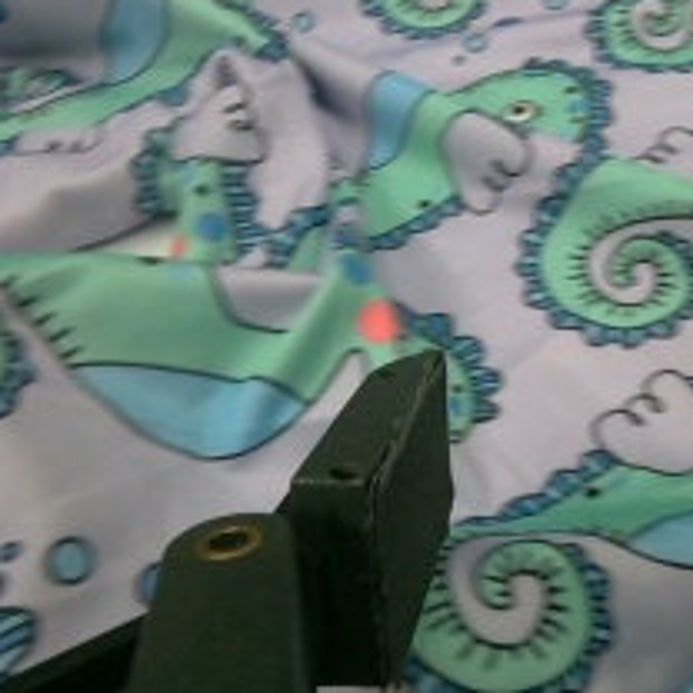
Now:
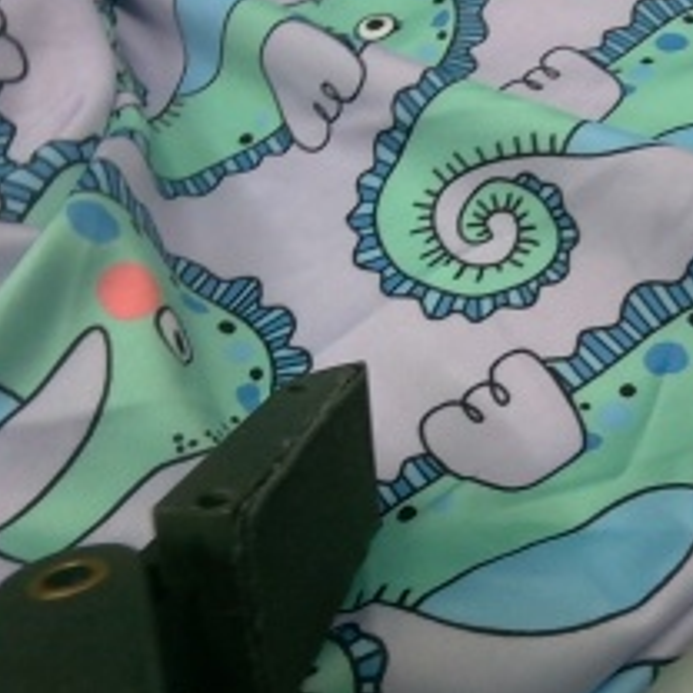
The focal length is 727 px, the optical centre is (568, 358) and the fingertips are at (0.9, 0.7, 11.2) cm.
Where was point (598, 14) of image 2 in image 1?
out of view
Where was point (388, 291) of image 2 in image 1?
[555, 324]
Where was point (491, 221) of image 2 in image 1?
[633, 269]
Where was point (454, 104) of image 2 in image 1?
[610, 178]
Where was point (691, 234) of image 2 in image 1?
out of view
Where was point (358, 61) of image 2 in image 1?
[522, 144]
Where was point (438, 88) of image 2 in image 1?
[590, 164]
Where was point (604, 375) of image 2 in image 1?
out of view
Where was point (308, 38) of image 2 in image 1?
[481, 126]
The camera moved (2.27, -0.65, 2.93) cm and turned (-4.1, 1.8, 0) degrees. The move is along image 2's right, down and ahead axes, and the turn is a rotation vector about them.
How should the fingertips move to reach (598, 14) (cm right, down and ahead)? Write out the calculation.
Same point in image 1: out of view, so can't triangulate
Estimated depth: about 15.2 cm
Right of the camera = (x - centre x) * depth / focal length = (598 - 568) * 15.2 / 727 = 0.6 cm
Down from the camera = (y - centre y) * depth / focal length = (14 - 358) * 15.2 / 727 = -7.2 cm
From the fingertips = (right, down, depth) - fingertips = (0.6, -7.2, 15.2) - (0.9, 0.7, 11.2) = (-0.3, -7.9, 4.0) cm
Between the fingers? no
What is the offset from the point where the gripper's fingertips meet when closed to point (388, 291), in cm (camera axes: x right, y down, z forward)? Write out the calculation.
Same point in image 1: (555, 324)
Lens distortion: small
With the camera's turn undone = (555, 324) rotated by (4.1, -1.8, 0) degrees = (532, 272)
Shift in x = 532 - 388 = 144 px
Pixels from centre = 532 - 568 = -36 px
Depth = (focal length * move right - pixels from centre * move ahead) / shift = (727 * 2.27 - (-36) * 2.93) / 144 = (1650.29 - (-105.48)) / 144 = 1755.77 / 144 = 12.2 cm
Right of the camera = (x - centre x) * depth / focal length = (388 - 568) * 12.2 / 727 = -3.0 cm
Down from the camera = (y - centre y) * depth / focal length = (291 - 358) * 12.2 / 727 = -1.1 cm
From the fingertips = (right, down, depth) - fingertips = (-3.0, -1.1, 12.2) - (0.9, 0.7, 11.2) = (-3.9, -1.8, 1.0) cm
Between the fingers? maybe
